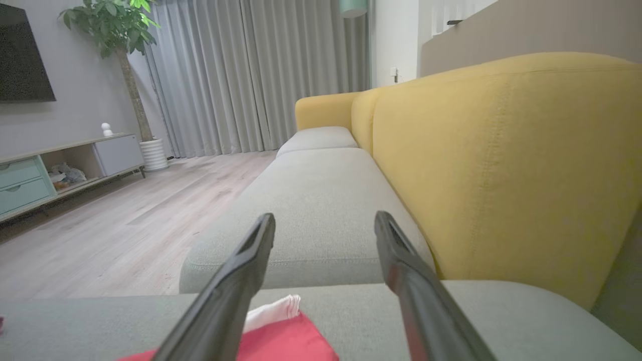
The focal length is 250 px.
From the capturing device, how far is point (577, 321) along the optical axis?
287 mm

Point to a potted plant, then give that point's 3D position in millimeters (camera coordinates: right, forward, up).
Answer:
(115, 29), at (-2064, 2351, 1713)

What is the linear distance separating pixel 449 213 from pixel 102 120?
3.441 meters

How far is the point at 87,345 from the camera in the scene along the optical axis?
28.9cm

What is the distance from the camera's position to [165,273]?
1.052m

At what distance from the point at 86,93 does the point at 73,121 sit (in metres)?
0.349

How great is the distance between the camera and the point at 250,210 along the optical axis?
67.6 cm

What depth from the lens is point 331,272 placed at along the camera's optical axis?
49.3 cm

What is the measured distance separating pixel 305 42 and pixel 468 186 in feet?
11.112

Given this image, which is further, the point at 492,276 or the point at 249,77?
the point at 249,77

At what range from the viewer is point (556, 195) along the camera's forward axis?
0.373m

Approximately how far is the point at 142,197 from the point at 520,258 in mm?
2476

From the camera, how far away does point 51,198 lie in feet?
5.717

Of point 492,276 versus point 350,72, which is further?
point 350,72

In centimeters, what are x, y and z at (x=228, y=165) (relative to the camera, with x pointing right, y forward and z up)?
(-109.6, 291.4, 41.9)

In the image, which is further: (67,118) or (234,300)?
(67,118)

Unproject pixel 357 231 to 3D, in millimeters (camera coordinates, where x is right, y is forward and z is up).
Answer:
(80, 545, -68)

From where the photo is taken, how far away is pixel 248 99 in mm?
3376
